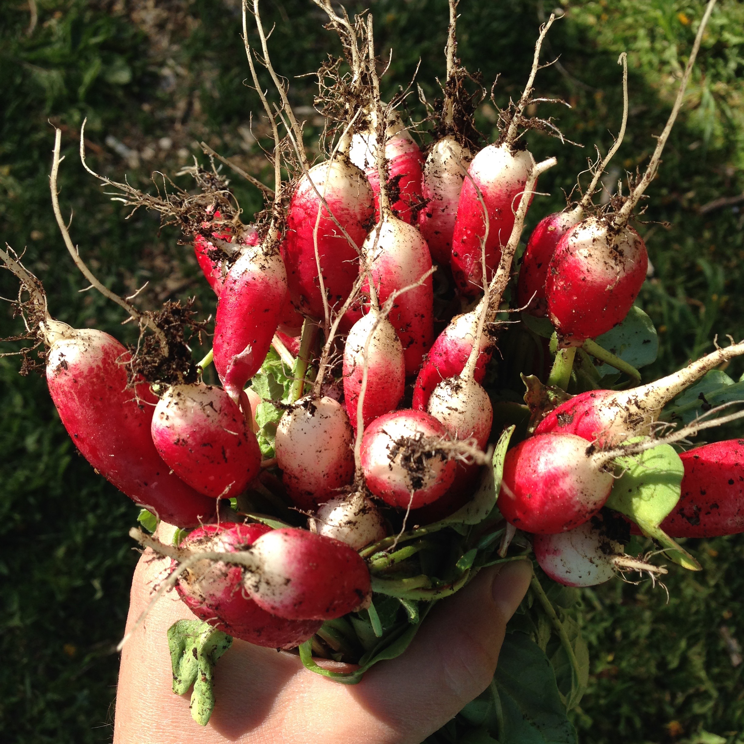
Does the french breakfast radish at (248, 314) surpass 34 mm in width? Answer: no
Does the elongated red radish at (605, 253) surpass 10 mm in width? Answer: yes
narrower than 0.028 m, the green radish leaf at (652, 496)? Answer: yes
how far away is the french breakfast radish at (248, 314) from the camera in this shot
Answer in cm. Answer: 25.4 cm from the camera.
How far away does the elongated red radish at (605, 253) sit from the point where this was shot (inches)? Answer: Its depth is about 9.6 in.
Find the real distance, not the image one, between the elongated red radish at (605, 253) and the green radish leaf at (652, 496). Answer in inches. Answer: Roughly 2.3 in.
